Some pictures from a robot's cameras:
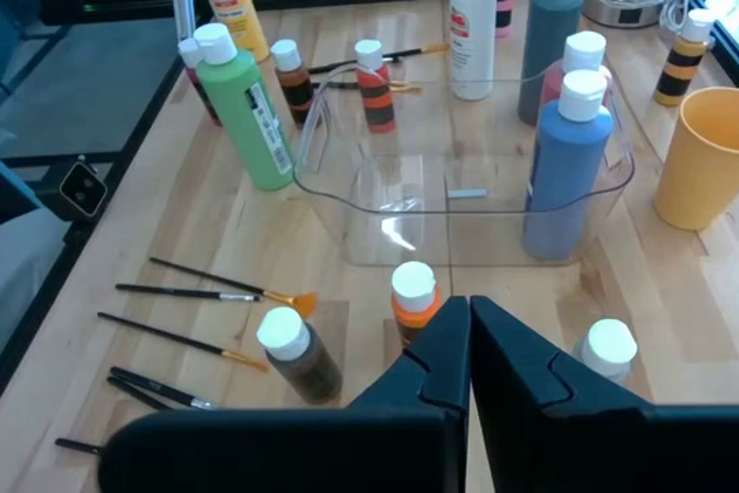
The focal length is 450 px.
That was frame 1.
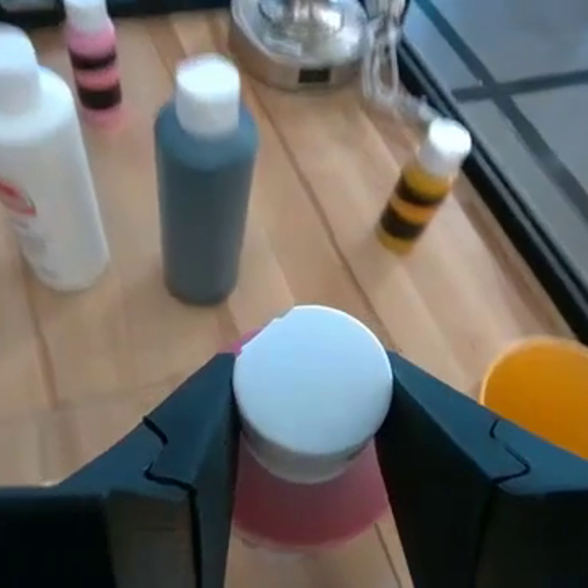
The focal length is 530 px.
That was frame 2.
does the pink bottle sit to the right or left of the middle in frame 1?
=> right
